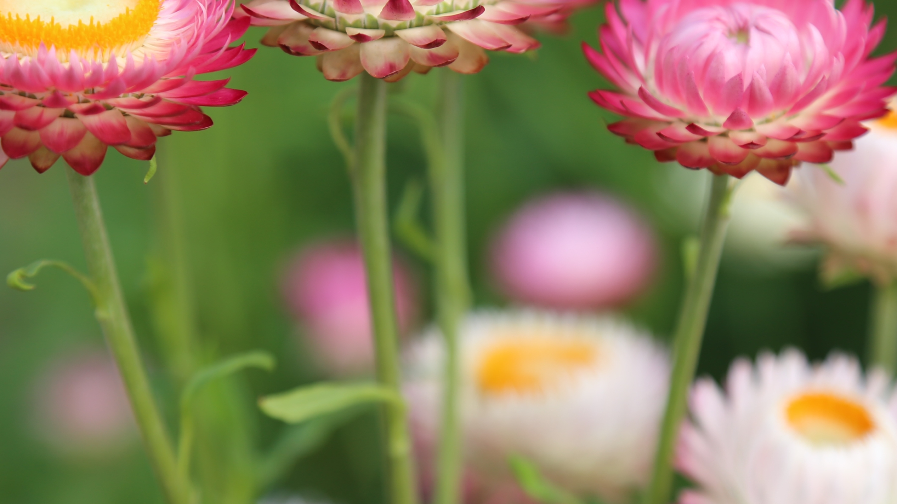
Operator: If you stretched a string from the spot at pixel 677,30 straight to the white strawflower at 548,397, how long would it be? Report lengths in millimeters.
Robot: approx. 102 millimeters
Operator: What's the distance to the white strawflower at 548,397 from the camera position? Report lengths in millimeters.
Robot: approx. 304 millimeters
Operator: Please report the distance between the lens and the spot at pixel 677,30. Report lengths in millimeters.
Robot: approx. 222 millimeters
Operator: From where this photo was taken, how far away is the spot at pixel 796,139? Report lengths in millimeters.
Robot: approx. 215 millimeters
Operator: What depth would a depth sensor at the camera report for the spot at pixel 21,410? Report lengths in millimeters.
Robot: approx. 459 millimeters
